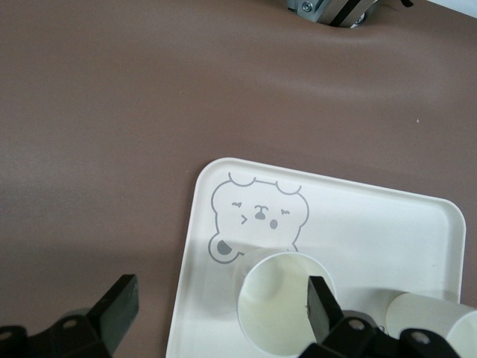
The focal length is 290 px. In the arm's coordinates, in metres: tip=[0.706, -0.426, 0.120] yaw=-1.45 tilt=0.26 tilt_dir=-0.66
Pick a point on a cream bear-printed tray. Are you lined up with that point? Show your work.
Cream bear-printed tray: pixel (384, 242)
Going straight down, the gripper lands at: (207, 258)
Error right in the image ≈ 0.195 m
Error up in the image ≈ 0.008 m
Image right, in the arm's axes = (cos(yaw), sin(yaw)) = (cos(-1.45), sin(-1.45)) = (0.121, -0.993)
Image up, in the arm's axes = (-sin(yaw), cos(yaw)) = (0.993, 0.121)
Move = error right × image right + error up × image up = 0.195 × (0.121, -0.993) + 0.008 × (0.993, 0.121) = (0.032, -0.193) m
New position = tip + move = (0.706, -0.426) + (0.032, -0.193) = (0.738, -0.619) m
Length of the move = √(0.032² + (-0.193)²) = 0.196 m
Lined up (within 0.02 m)? 0.196 ≥ 0.02, so no
